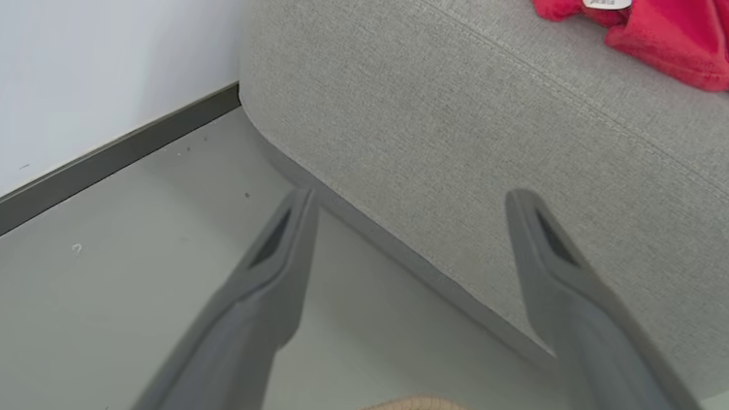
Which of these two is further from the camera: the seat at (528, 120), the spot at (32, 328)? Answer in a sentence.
I'd go with the spot at (32, 328).
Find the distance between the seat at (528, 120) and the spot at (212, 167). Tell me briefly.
41.4 centimeters
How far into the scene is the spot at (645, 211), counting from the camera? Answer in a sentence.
The depth is 30.6 centimeters.
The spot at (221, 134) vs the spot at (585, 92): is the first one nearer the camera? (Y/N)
N
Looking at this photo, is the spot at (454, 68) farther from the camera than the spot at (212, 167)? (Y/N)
N
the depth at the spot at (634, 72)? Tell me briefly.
Estimated at 30.6 centimeters.
